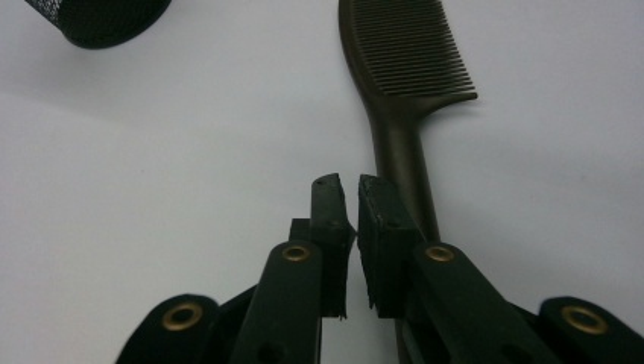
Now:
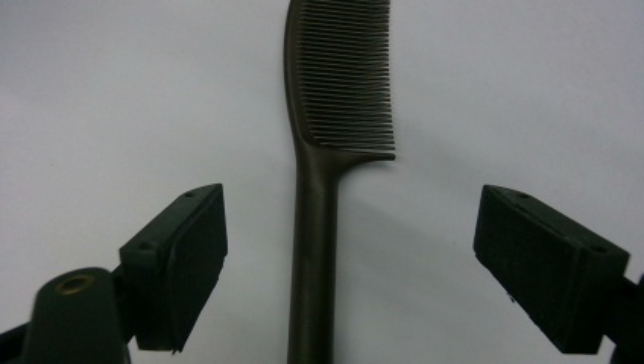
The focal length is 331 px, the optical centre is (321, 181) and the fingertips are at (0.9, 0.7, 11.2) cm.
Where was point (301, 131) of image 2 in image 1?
[369, 88]
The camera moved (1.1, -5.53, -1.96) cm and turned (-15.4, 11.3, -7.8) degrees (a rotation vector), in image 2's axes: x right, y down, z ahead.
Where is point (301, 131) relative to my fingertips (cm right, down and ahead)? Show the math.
In image 1: (369, 88)
Lens distortion: small
Without the rotation = (369, 88) rotated by (15.4, -11.3, 7.8) degrees = (325, -12)
Disparity in y = -12 - 131 = -143 px
Pixels from centre = -12 - 181 = -193 px
Depth = (focal length · move down - pixels from centre · move ahead) / disparity = (331 · (-5.53) - (-193) · (-1.96)) / (-143) = (-1830.43 - 378.28) / (-143) = -2208.71 / (-143) = 15.4 cm
Right of the camera = (x - centre x) · depth / focal length = (301 - 321) · 15.4 / 331 = -0.9 cm
Down from the camera = (y - centre y) · depth / focal length = (131 - 181) · 15.4 / 331 = -2.3 cm
From the fingertips = (right, down, depth) - fingertips = (-0.9, -2.3, 15.4) - (0.9, 0.7, 11.2) = (-1.8, -3.0, 4.2) cm
Between the fingers? no
